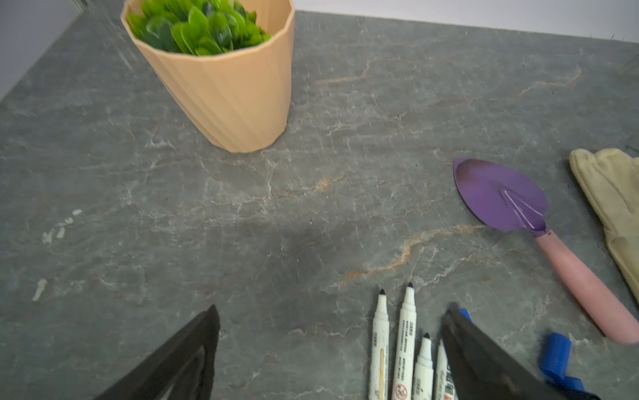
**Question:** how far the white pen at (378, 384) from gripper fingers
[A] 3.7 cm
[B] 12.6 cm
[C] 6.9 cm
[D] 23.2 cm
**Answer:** [B] 12.6 cm

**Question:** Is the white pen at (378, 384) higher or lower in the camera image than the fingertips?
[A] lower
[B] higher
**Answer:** [A] lower

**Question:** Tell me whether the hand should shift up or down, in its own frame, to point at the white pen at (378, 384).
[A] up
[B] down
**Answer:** [B] down

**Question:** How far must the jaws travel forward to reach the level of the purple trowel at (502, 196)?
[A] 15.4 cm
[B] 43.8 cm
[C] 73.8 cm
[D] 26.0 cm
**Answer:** [A] 15.4 cm

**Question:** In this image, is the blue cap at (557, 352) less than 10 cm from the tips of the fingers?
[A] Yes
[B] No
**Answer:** [B] No

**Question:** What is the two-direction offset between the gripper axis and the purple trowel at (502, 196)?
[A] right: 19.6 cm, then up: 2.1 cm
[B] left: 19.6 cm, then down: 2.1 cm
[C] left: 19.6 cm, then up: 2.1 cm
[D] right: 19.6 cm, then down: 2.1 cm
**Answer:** [D] right: 19.6 cm, then down: 2.1 cm

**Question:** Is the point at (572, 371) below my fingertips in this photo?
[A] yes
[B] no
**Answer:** [A] yes

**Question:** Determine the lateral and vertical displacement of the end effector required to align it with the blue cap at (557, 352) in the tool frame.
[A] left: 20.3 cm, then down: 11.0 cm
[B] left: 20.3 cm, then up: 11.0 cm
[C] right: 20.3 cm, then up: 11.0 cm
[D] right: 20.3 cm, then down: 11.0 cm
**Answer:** [D] right: 20.3 cm, then down: 11.0 cm

